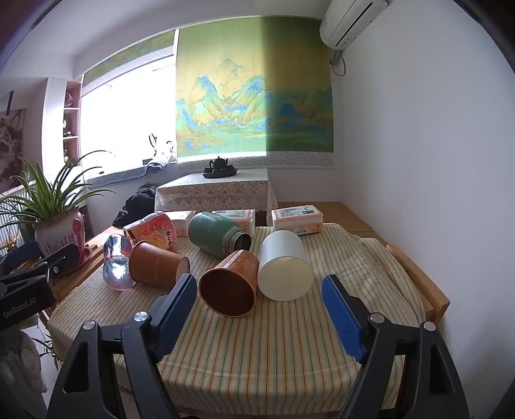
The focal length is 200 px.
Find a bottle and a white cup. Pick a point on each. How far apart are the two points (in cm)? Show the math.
Bottle: at (220, 236), depth ≈ 34.2 cm
White cup: at (285, 275), depth ≈ 24.9 cm
Offset in the image plane ≈ 11.0 cm
Depth offset = 34.2 - 24.9 = 9.3 cm
Straight-line distance = √(offset in the image plane² + depth offset²) = √(11.0² + 9.3²) = 14.4 cm
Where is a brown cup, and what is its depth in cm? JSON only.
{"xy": [154, 265], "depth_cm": 26.4}
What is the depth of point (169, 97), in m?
2.068
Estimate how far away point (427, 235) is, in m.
0.669
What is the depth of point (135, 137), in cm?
226.6
